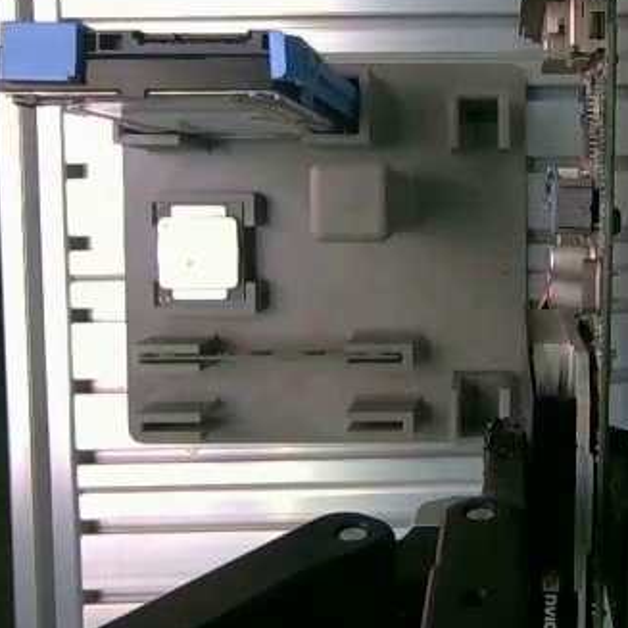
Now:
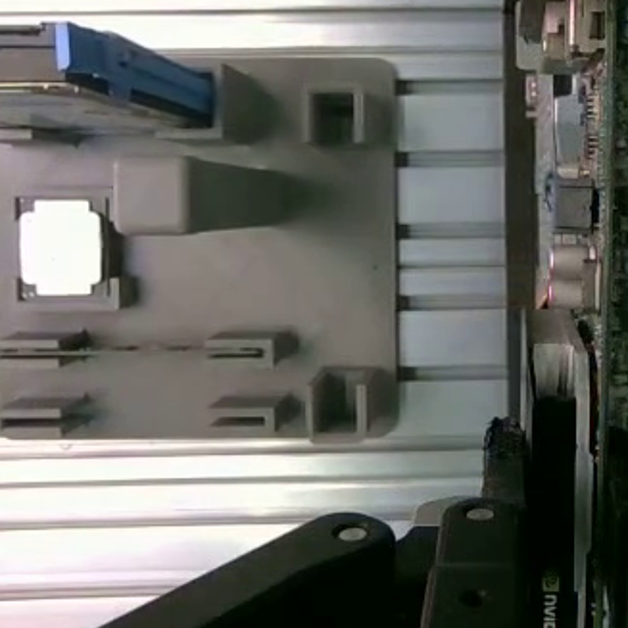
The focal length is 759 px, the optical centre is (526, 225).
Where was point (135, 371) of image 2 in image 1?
[267, 376]
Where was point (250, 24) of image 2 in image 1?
[381, 29]
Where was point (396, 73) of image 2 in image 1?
[526, 79]
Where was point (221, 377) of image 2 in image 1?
[359, 381]
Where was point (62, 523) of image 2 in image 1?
[191, 526]
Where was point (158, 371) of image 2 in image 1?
[290, 376]
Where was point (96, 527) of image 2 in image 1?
[225, 530]
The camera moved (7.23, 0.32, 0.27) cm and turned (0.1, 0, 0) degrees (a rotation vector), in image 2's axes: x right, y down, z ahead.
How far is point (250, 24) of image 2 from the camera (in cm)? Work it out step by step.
Match in image 1: (381, 29)
Lens distortion: small
Corrected for the turn = (381, 29) rotated by (-0.1, 0, 0) degrees = (381, 30)
Parallax in x = 381 - 250 = 131 px
Pixels from centre = 381 - 526 = -145 px
Depth = (focal length · move right - pixels from centre · move ahead) / parallax = (759 · 7.23 - (-145) · 0.27) / 131 = (5487.57 - (-39.15)) / 131 = 5526.72 / 131 = 42.2 cm
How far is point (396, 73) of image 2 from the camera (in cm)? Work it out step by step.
Match in image 1: (526, 79)
Lens distortion: small
Corrected for the turn = (526, 79) rotated by (-0.1, 0, 0) degrees = (526, 80)
Parallax in x = 526 - 396 = 130 px
Pixels from centre = 526 - 526 = 0 px
Depth = (focal length · move right - pixels from centre · move ahead) / parallax = (759 · 7.23 - 0 · 0.27) / 130 = (5487.57 - 0) / 130 = 5487.57 / 130 = 42.2 cm
